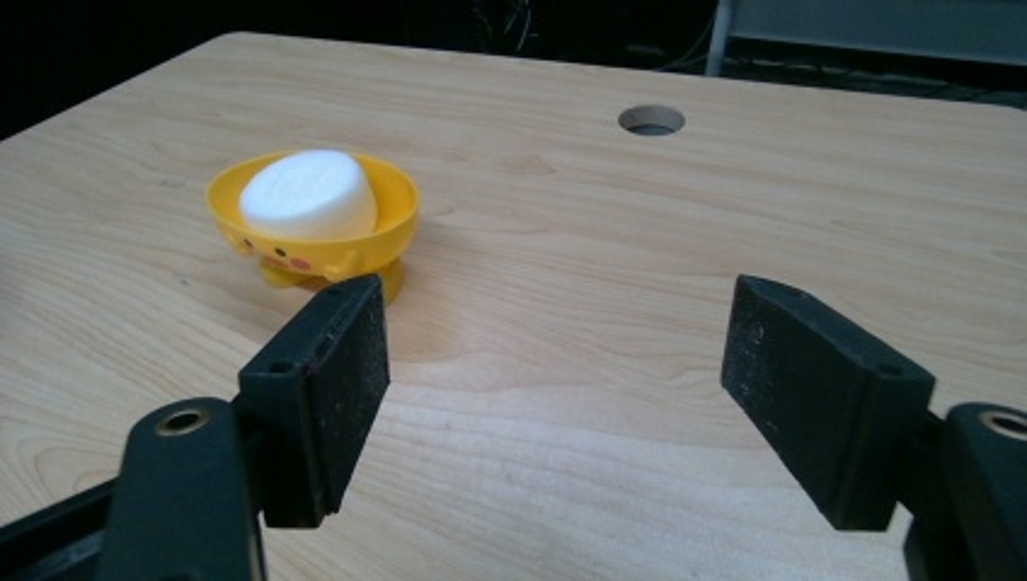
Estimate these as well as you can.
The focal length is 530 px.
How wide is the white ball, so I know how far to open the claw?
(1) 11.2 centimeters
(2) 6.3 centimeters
(2) 6.3 centimeters
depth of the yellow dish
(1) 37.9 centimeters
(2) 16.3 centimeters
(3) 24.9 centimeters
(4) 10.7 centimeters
(3) 24.9 centimeters
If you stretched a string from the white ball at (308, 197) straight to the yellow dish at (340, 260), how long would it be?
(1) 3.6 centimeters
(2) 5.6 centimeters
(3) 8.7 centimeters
(1) 3.6 centimeters
